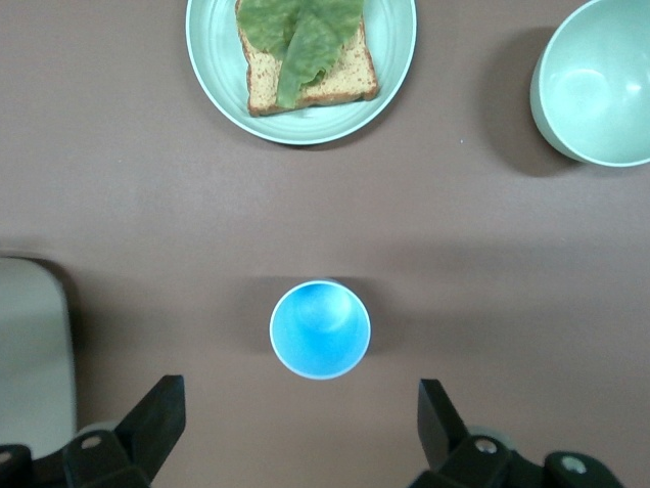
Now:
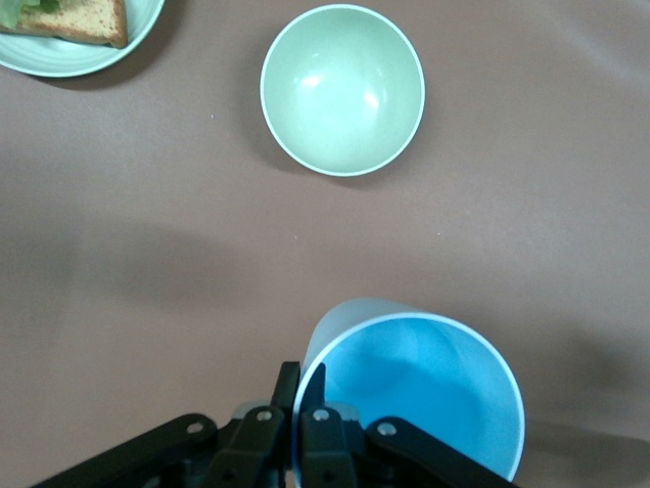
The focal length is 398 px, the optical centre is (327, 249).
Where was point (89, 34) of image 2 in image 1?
[350, 94]
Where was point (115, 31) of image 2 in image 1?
[374, 84]
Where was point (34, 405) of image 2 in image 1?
[339, 458]
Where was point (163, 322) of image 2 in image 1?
[447, 354]
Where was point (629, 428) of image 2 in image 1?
out of view
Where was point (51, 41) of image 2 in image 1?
[307, 111]
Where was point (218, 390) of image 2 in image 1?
[511, 412]
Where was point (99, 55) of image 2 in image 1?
[351, 112]
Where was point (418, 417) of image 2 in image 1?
out of view
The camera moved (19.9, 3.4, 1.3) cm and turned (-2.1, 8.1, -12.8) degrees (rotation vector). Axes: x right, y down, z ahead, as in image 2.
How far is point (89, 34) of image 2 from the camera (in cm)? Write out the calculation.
Same point in image 1: (350, 94)
Lens distortion: small
Corrected for the turn = (350, 94) rotated by (2.1, -8.1, 12.8) degrees = (330, 81)
Shift in x = 330 - 89 = 241 px
Pixels from centre = 330 - 327 = 3 px
Depth = (focal length * move right - pixels from centre * move ahead) / shift = (398 * 19.9 - 3 * 1.3) / 241 = (7920.2 - 3.9) / 241 = 7916.3 / 241 = 32.8 cm
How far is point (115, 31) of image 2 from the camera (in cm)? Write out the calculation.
Same point in image 1: (374, 84)
Lens distortion: small
Corrected for the turn = (374, 84) rotated by (2.1, -8.1, 12.8) degrees = (355, 77)
Shift in x = 355 - 115 = 240 px
Pixels from centre = 355 - 327 = 28 px
Depth = (focal length * move right - pixels from centre * move ahead) / shift = (398 * 19.9 - 28 * 1.3) / 240 = (7920.2 - 36.4) / 240 = 7883.8 / 240 = 32.8 cm
